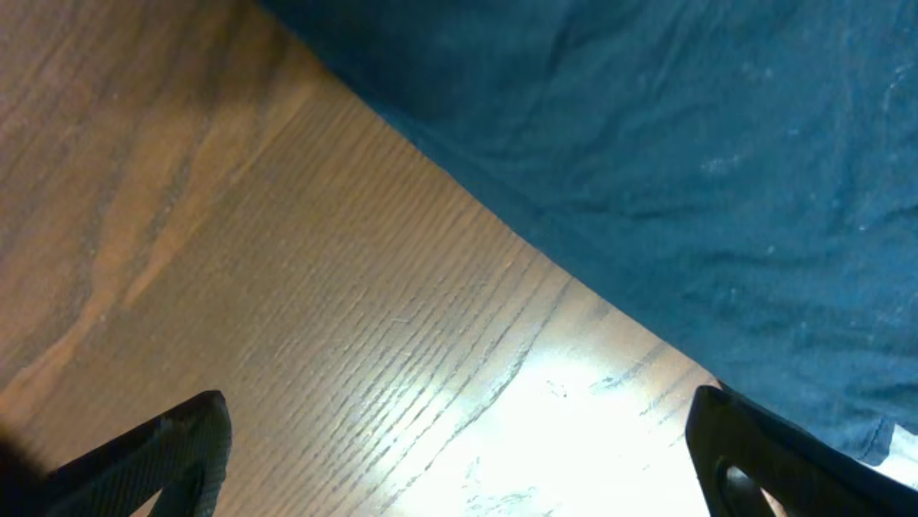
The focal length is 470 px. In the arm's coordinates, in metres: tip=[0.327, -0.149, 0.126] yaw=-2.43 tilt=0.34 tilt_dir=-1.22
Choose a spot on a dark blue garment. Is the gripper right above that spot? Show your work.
Dark blue garment: pixel (680, 134)
Where the gripper would land: (421, 299)
Gap right in the picture ≈ 0.116 m
Gap up in the picture ≈ 0.078 m
Picture right, in the arm's axes = (cos(yaw), sin(yaw)) = (cos(-2.43), sin(-2.43)) = (-0.757, -0.653)
Picture up, in the arm's axes = (-sin(yaw), cos(yaw)) = (0.653, -0.757)
Move = gap right × picture right + gap up × picture up = 0.116 × (-0.757, -0.653) + 0.078 × (0.653, -0.757) = (-0.037, -0.135) m
Goal = tip + move = (0.327, -0.149) + (-0.037, -0.135) = (0.290, -0.284) m
Distance to move = √((-0.037)² + (-0.135)²) = 0.140 m
Lined up (within 0.02 m)? 0.140 ≥ 0.02, so no
